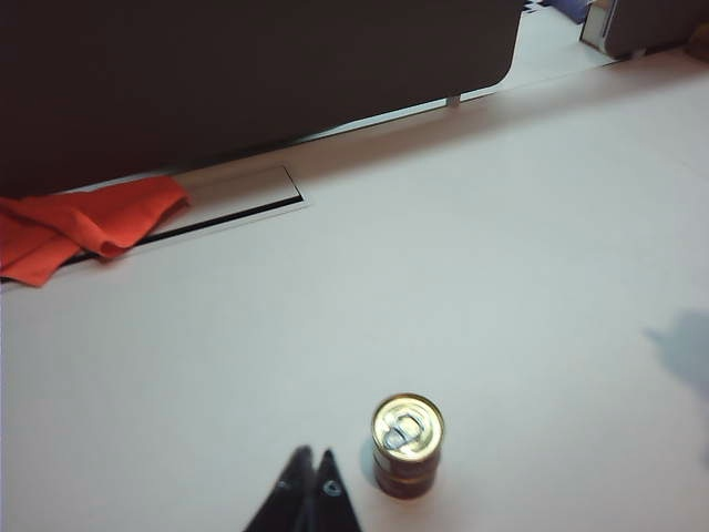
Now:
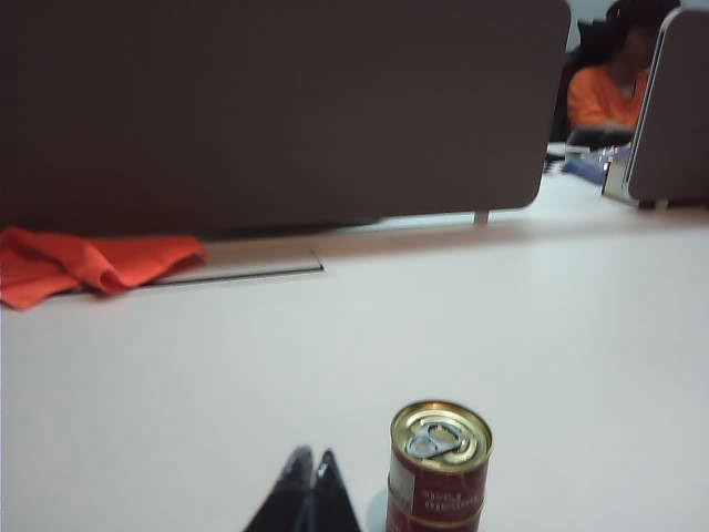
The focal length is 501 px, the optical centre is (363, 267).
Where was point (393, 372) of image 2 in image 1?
[374, 320]
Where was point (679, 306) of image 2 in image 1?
[630, 205]
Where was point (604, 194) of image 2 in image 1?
[582, 41]
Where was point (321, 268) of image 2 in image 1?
[300, 197]
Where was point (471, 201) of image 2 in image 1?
[443, 91]
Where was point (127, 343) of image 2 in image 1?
[144, 314]
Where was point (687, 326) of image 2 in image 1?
[632, 230]
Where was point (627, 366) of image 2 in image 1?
[571, 287]
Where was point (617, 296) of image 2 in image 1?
[575, 199]
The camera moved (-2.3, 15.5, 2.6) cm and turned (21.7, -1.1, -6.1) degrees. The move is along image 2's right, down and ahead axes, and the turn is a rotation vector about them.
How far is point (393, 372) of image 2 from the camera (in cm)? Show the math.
Match in image 1: (374, 320)
Lens distortion: small
With the camera's turn undone = (374, 320) rotated by (-21.7, 1.1, 6.1) degrees = (368, 532)
Shift in y = 532 - 372 = 160 px
Pixels from centre = 532 - 267 = 265 px
Depth = (focal length * move down - pixels from centre * move ahead) / shift = (501 * 15.5 - 265 * 2.6) / 160 = (7765.5 - 689) / 160 = 7076.5 / 160 = 44.2 cm
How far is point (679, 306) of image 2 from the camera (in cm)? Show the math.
Match in image 1: (630, 205)
Lens distortion: small
With the camera's turn undone = (630, 205) rotated by (-21.7, 1.1, 6.1) degrees = (648, 429)
Shift in y = 429 - 306 = 123 px
Pixels from centre = 429 - 267 = 162 px
Depth = (focal length * move down - pixels from centre * move ahead) / shift = (501 * 15.5 - 162 * 2.6) / 123 = (7765.5 - 421.2) / 123 = 7344.3 / 123 = 59.7 cm
